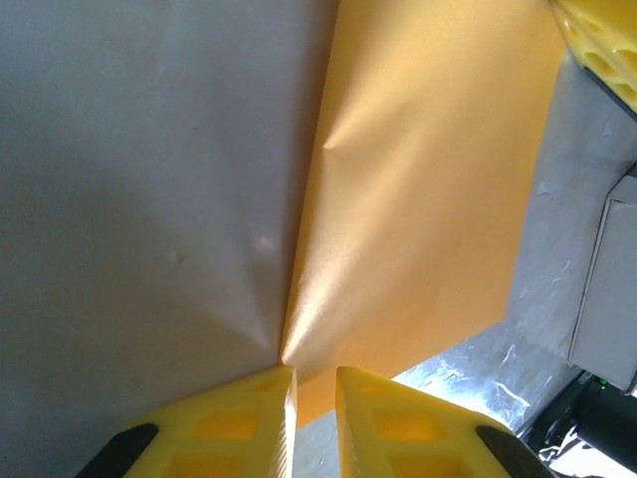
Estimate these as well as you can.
how much behind the spot at 355,430 is the spot at 546,100
6.0 cm.

how much behind the spot at 339,71 is the spot at 530,265
10.1 cm.

how much behind the spot at 382,424 is the spot at 526,145
5.5 cm.

